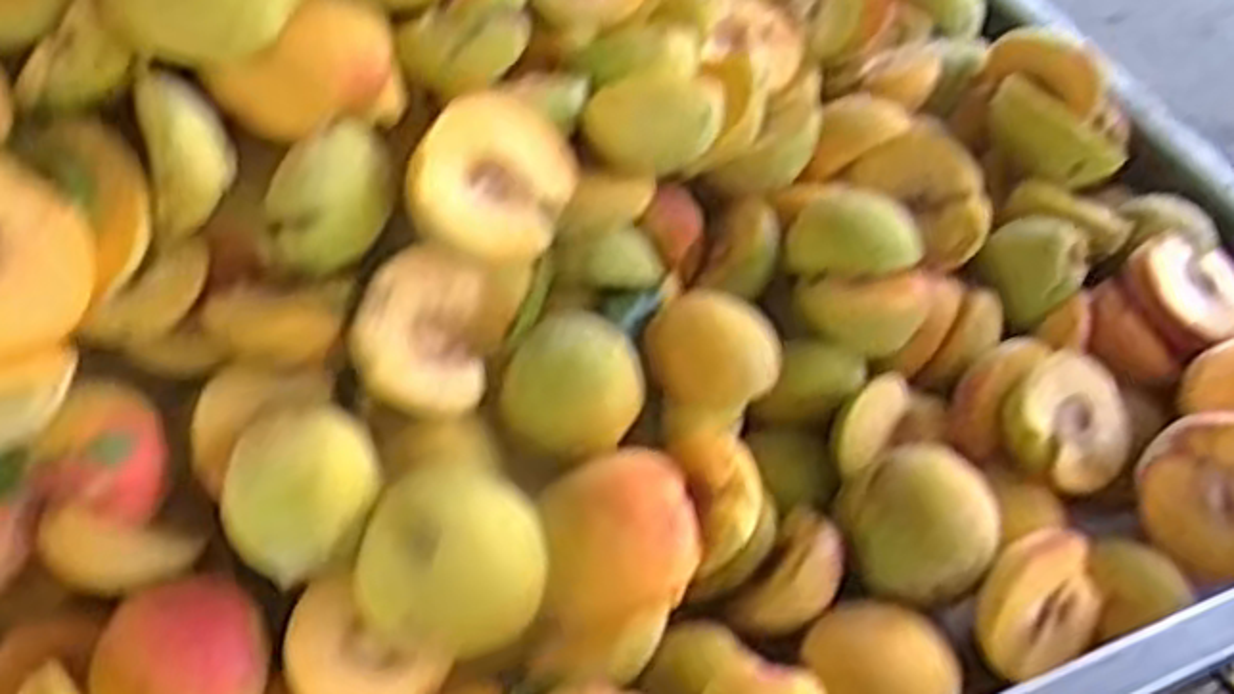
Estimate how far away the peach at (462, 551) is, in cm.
45.9
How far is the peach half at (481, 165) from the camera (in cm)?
48.4
